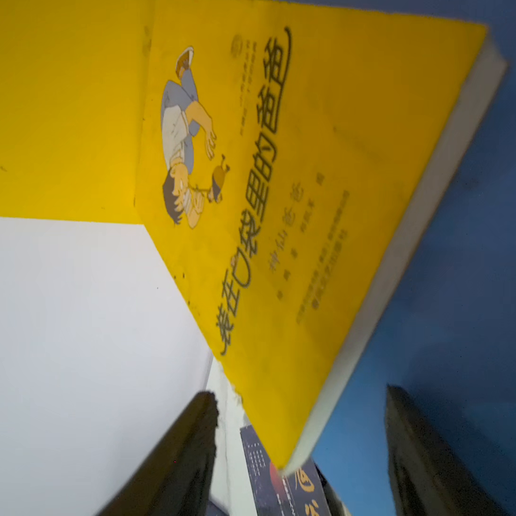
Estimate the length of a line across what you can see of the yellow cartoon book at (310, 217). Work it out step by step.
Physical span: about 14.0 cm
Opposite edges: (284, 469), (333, 8)
Span in the image = sqrt((333 - 284)^2 + (469 - 8)^2) = 464 px
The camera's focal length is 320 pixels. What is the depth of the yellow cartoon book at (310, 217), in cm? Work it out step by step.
Distance = focal length * physical span / span in the image = 320 * 14.0 / 464 = 9.7 cm
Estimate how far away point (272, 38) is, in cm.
11.6
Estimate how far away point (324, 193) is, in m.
0.097
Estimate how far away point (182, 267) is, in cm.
17.5
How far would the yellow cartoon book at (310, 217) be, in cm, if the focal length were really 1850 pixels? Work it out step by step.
Distance = focal length * physical span / span in the image = 1850 * 14.0 / 464 = 55.8 cm
